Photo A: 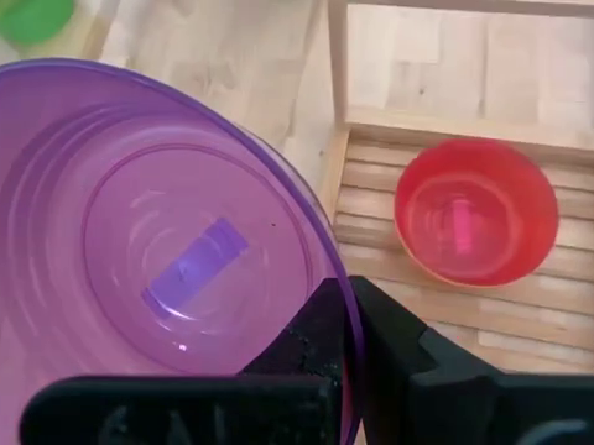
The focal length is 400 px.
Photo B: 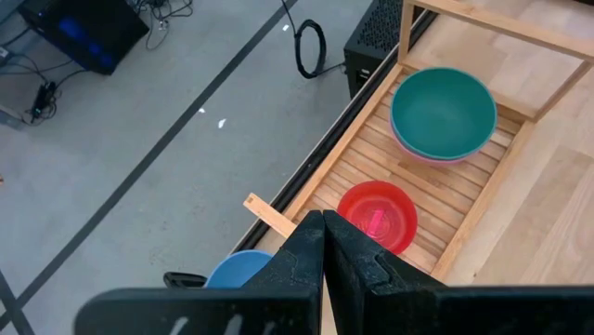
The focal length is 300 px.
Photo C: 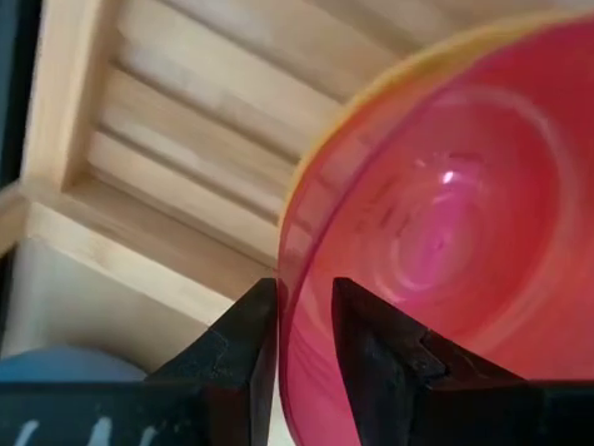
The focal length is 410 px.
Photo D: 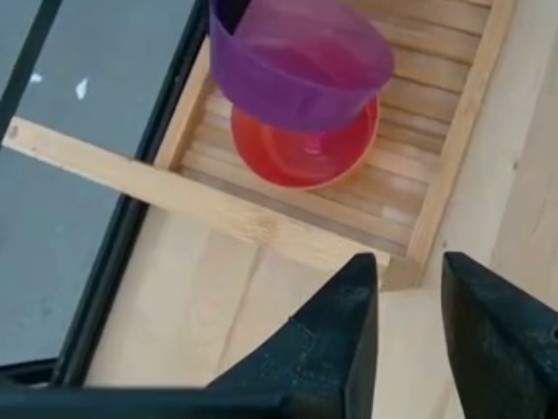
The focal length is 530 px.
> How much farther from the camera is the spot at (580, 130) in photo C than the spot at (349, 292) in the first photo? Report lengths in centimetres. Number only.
3.3
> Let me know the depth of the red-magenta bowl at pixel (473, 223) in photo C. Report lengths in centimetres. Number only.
13.8
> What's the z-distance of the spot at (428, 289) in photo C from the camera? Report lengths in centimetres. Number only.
14.7
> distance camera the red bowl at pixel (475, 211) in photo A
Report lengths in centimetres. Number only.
33.5
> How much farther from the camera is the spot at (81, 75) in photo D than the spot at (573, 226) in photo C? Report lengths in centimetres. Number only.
149.1
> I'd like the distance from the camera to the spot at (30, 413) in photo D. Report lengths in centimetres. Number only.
3.8
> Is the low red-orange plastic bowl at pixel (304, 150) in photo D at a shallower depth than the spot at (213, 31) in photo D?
no
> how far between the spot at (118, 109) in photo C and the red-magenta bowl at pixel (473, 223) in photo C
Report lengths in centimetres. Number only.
12.9
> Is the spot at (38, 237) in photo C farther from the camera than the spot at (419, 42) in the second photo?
no
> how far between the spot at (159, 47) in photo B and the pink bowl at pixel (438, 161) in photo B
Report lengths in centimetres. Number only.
213.4
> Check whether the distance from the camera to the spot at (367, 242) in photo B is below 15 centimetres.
yes
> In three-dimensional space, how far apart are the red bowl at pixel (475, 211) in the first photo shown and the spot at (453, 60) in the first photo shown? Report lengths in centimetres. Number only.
16.3
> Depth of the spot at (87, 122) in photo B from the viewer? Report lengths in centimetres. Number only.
194.3
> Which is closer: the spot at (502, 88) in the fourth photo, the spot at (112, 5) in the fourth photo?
spot at (502, 88) in the fourth photo
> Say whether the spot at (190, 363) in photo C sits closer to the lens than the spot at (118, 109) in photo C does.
yes
